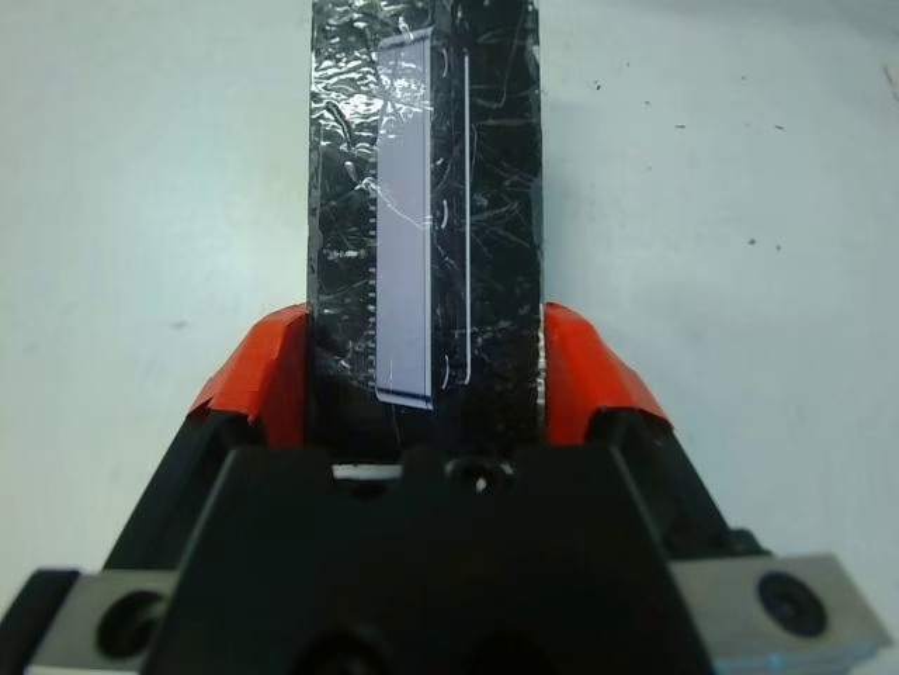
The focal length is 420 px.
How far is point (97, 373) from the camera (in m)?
0.121
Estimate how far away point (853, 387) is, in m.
0.122
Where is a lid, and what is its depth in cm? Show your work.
Position in the image: (420, 211)
Edge pixels: (311, 230), (541, 230)
Size in the image = 541 − 311 = 230 px
Physical size ≈ 5.9 cm
Distance from the camera = focal length × physical size ÷ size in the image = 420 × 5.9 ÷ 230 = 10.8 cm
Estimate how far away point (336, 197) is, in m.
0.111
